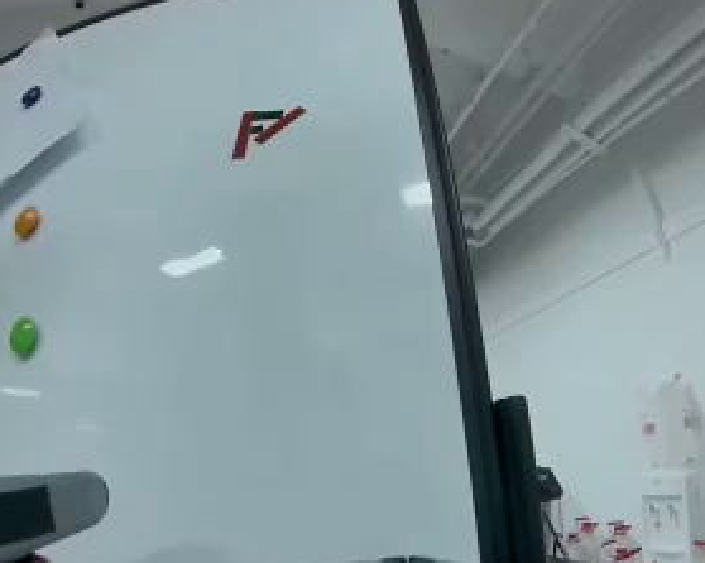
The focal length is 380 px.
As far as I can tell, pixel (549, 97) is 8.5 feet from the camera.
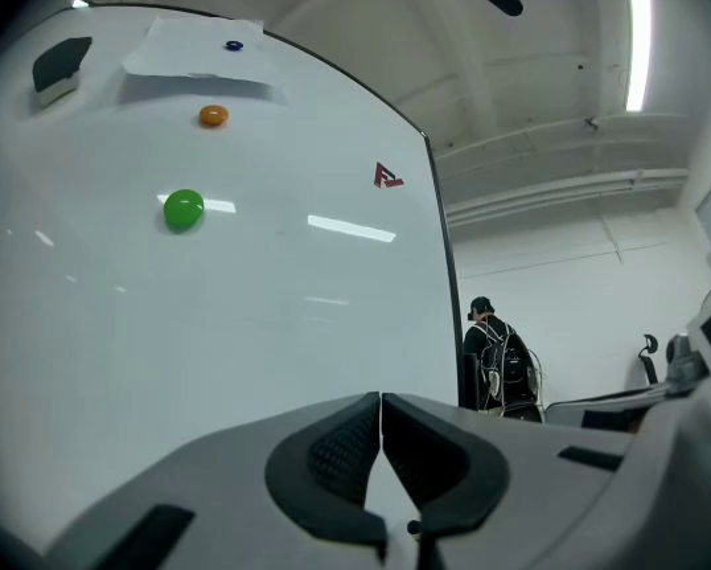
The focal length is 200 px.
As far as I can tell, pixel (409, 160) is 1.2 feet from the camera.
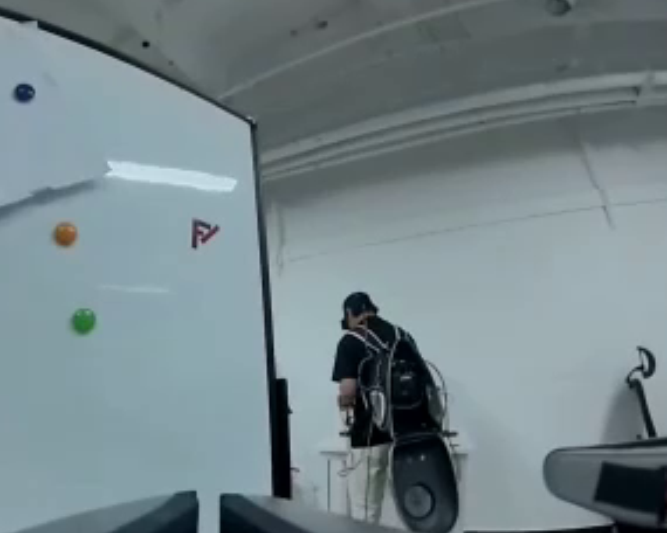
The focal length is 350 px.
As far as I can tell, pixel (347, 181) is 10.8 feet from the camera.
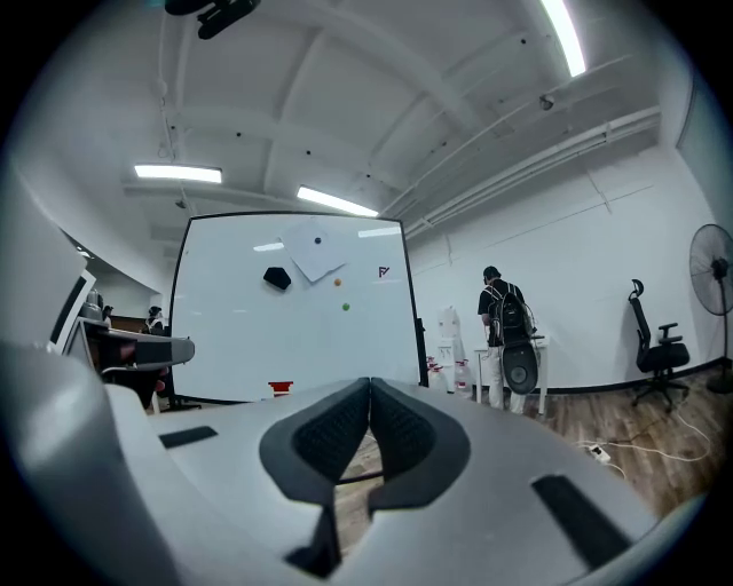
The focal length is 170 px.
As far as I can tell, pixel (518, 250) is 6.7 feet from the camera.
